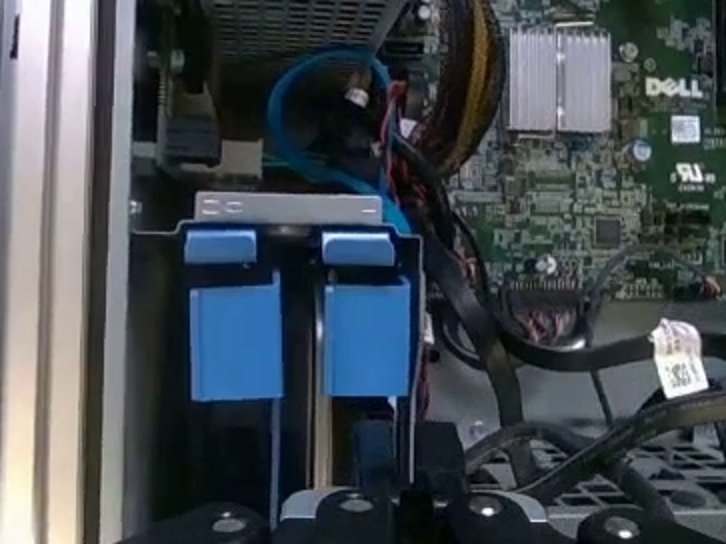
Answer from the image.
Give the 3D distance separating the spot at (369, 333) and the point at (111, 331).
approximately 5.9 cm
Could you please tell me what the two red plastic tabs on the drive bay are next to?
The tabs are blue, not red.
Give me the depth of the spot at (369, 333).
approximately 18.8 cm
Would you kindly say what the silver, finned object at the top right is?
A heatsink.
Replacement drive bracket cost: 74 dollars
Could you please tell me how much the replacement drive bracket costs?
The replacement drive bracket costs 74 dollars.
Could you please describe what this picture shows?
It shows the inside of a Dell computer, with a drive bay, bundles of cables and a green circuit board, and part of a gripper at the bottom edge.
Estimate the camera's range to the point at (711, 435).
approximately 35.2 cm
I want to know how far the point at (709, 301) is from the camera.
approximately 34.8 cm
